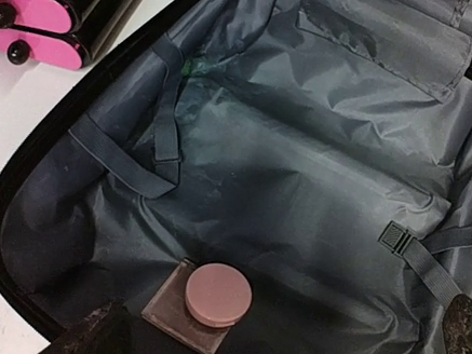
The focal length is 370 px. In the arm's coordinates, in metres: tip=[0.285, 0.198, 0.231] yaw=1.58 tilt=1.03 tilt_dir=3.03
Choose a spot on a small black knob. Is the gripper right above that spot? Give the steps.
Small black knob: pixel (19, 50)
Where the gripper would land: (237, 338)
Error right in the picture: about -0.284 m
Error up in the picture: about 0.276 m
Picture right, in the arm's axes = (cos(yaw), sin(yaw)) = (cos(1.58), sin(1.58)) = (-0.009, 1.000)
Picture up, in the arm's axes = (-sin(yaw), cos(yaw)) = (-1.000, -0.009)
Move = error right * picture right + error up * picture up = -0.284 * (-0.009, 1.000) + 0.276 * (-1.000, -0.009) = (-0.273, -0.286) m
Target = tip + move = (0.285, 0.198) + (-0.273, -0.286) = (0.012, -0.088) m
Distance to move = sqrt((-0.273)^2 + (-0.286)^2) = 0.395 m
Lined up (within 0.02 m)? 0.395 >= 0.02, so no
